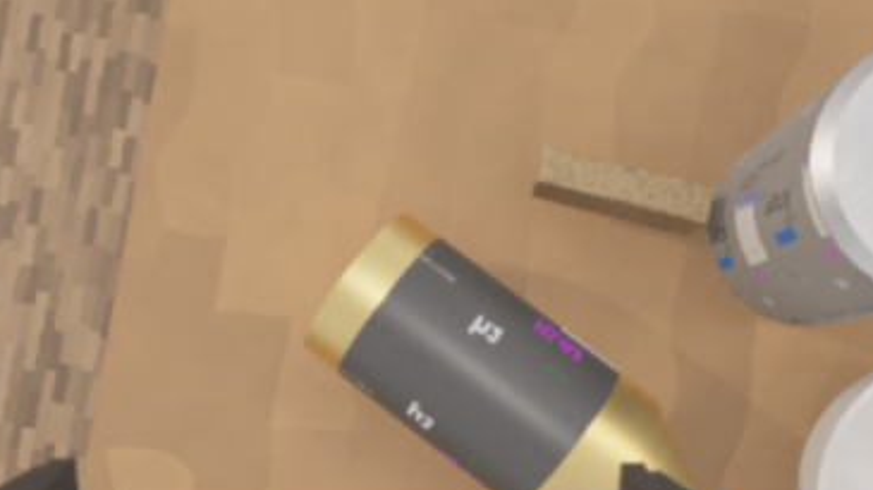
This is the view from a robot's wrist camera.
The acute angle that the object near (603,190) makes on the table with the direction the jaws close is 15°.
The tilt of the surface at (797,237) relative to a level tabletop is 90°.
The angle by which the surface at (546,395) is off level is 14°.
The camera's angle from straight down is 9°.
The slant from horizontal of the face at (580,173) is 0°.
